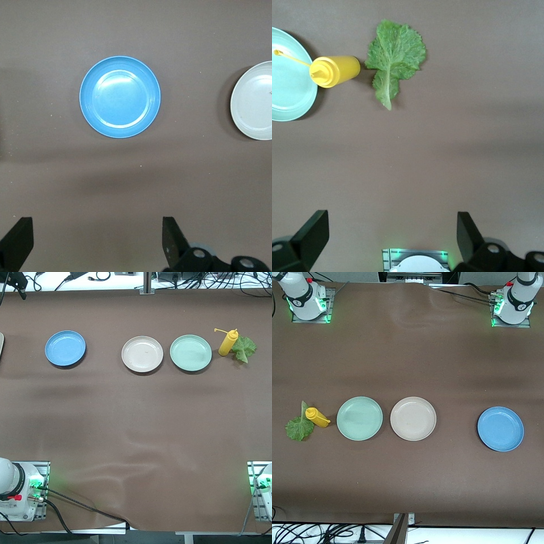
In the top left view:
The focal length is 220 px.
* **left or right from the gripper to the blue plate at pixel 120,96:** right
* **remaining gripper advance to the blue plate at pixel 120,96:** 0.404 m
